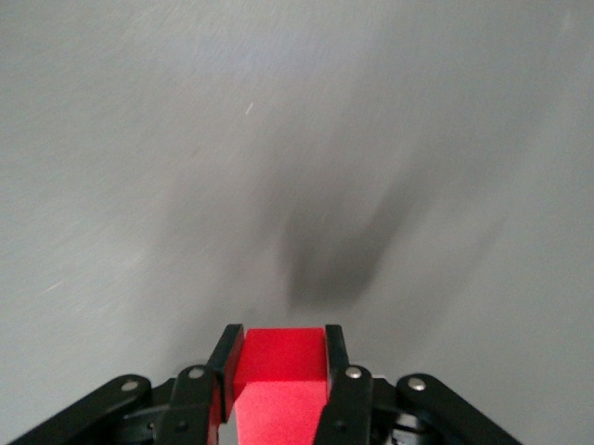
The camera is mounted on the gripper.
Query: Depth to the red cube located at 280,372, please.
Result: Estimated at 13.1 centimeters.
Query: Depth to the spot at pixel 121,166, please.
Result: Estimated at 17.7 centimeters.
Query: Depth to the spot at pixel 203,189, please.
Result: Estimated at 18.5 centimeters.
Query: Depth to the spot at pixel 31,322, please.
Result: Estimated at 19.3 centimeters.
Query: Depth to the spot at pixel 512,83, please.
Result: Estimated at 18.7 centimeters.
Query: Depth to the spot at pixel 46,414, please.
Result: Estimated at 21.0 centimeters.
